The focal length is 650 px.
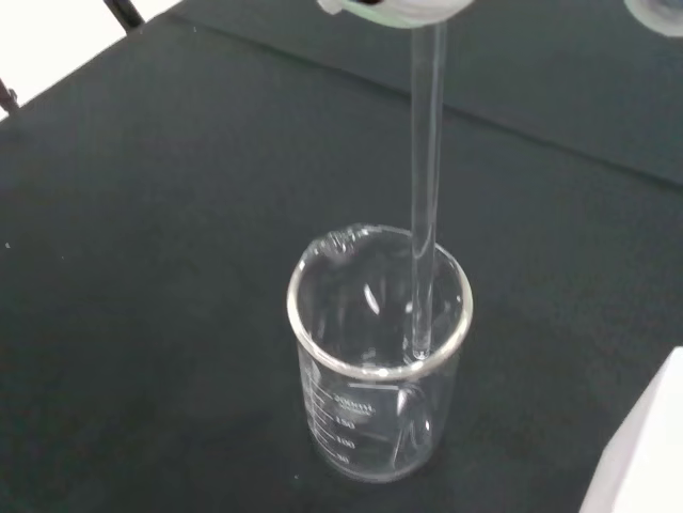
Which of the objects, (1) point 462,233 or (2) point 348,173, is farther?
(2) point 348,173

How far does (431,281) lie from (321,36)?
32.8cm

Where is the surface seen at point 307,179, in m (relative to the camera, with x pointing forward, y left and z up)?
(0.418, 0.024, 0.050)

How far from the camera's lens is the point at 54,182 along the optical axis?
0.418m

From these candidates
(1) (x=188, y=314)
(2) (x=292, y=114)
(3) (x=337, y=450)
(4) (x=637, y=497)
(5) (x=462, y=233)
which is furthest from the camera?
(2) (x=292, y=114)

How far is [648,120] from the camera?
1.483 ft

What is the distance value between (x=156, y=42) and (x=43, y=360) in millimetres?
293

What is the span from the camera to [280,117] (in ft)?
1.508

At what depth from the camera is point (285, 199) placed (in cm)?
40.6

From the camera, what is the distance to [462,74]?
490 mm

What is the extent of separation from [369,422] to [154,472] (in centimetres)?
11.0

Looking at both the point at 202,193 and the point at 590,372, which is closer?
the point at 590,372

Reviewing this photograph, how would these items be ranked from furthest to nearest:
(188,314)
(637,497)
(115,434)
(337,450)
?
(188,314) > (115,434) > (337,450) > (637,497)

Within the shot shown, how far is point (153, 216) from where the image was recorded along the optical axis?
0.398 meters

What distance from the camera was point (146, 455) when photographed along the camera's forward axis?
0.299 metres

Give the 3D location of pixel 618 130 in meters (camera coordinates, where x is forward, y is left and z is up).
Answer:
(0.445, -0.185, 0.086)

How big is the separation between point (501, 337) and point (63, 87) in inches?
14.28

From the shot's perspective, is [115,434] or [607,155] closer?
[115,434]

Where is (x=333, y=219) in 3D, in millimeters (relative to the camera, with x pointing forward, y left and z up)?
(395, 7, 23)

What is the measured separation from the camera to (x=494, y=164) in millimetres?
425

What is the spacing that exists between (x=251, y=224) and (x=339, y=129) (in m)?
0.104

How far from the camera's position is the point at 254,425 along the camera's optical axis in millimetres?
308

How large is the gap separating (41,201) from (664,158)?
15.60 inches
